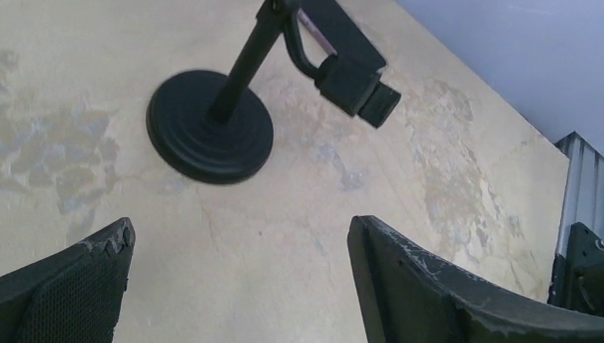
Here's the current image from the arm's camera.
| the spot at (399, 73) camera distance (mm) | 562 |
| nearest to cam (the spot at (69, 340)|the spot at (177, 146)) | spot at (69, 340) |
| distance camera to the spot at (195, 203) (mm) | 332 |
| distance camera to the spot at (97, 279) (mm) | 115 |
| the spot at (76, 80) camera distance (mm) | 331 |
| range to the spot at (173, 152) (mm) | 329 |
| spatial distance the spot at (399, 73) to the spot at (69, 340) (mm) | 524 |
